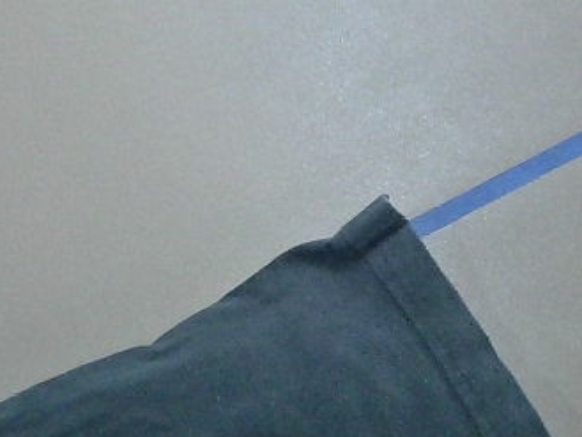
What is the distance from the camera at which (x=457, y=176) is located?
356mm

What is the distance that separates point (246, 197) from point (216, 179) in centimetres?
1.8

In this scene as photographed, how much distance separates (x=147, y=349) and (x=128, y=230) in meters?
0.061

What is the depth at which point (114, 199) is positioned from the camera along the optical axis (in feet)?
1.272

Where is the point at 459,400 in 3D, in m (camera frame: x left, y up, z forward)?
(-0.063, -0.068, 0.299)

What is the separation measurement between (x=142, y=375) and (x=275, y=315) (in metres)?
0.060

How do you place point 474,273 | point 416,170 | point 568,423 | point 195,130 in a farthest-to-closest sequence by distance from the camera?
point 195,130 > point 416,170 > point 474,273 > point 568,423

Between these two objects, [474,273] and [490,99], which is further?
[490,99]

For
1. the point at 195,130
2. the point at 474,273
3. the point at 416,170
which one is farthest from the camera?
the point at 195,130

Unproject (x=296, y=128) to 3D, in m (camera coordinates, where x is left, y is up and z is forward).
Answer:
(-0.003, 0.042, 0.386)

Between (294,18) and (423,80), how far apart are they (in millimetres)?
78

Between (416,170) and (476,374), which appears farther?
(416,170)

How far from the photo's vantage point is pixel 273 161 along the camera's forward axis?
380 millimetres

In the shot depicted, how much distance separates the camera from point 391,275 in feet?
1.085

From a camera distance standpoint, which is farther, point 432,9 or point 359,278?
point 432,9

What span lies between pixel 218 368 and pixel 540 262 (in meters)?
0.138

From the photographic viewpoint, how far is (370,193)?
14.19 inches

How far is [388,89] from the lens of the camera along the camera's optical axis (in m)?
0.386

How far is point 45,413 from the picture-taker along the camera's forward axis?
1.105 feet

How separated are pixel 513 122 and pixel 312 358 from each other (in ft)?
0.457

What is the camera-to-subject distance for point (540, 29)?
385mm

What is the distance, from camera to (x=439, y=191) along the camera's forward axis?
0.354 m

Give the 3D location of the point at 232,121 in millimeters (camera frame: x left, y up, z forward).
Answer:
(27, 46, 396)
